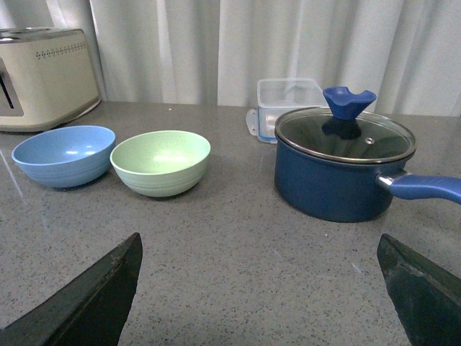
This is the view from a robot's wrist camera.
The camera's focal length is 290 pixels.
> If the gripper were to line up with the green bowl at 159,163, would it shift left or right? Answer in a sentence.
The answer is left.
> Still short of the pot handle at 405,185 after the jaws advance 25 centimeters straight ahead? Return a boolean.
false
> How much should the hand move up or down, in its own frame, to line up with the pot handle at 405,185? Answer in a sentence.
You'd move 7.7 centimeters down.
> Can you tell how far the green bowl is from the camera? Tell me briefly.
About 44.2 centimeters from the camera.
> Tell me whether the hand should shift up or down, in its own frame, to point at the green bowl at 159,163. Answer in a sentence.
Move the gripper down.
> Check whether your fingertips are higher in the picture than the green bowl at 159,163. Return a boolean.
False.
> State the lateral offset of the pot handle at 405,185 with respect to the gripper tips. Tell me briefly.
Close to 16.2 centimeters to the right.
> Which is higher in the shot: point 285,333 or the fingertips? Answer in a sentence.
In the shot, the fingertips appear higher than point 285,333.
